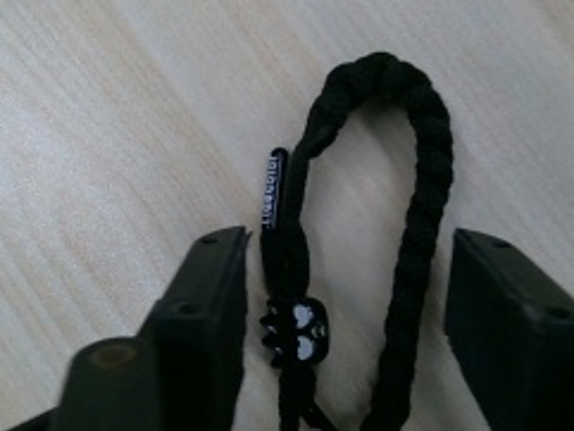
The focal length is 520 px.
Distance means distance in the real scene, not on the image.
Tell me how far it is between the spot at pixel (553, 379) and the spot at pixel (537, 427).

The spot at pixel (553, 379) and the spot at pixel (537, 427) sit about 8 mm from each other.

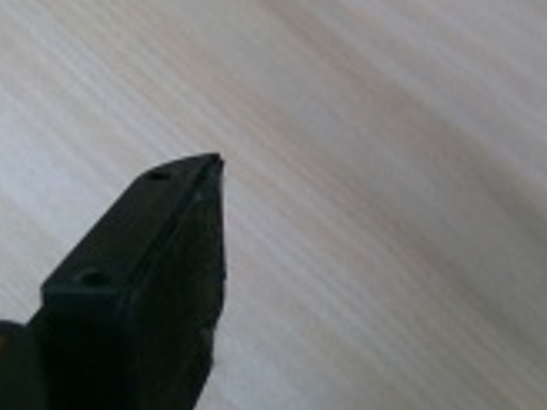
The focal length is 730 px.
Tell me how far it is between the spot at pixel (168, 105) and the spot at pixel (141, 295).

The spot at pixel (168, 105) and the spot at pixel (141, 295) sit about 108 mm from each other.

